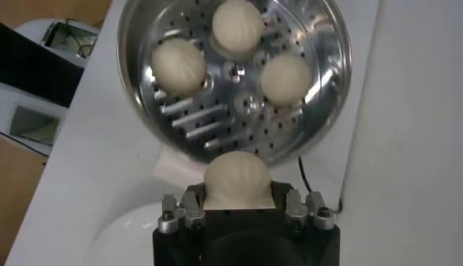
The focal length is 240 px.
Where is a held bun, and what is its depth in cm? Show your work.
Location: (238, 178)
Opposite edges: (204, 181), (271, 179)
Size in pixels = √((271 − 204)² + (181 − 179)²) = 67 px
Physical size ≈ 6.7 cm
Depth = focal length × physical size / size in pixels = 240 × 6.7 / 67 = 24.0 cm
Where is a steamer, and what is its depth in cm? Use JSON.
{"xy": [142, 108], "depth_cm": 27.6}
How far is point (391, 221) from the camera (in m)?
0.527
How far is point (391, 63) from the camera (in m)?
0.579
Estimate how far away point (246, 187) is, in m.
0.229
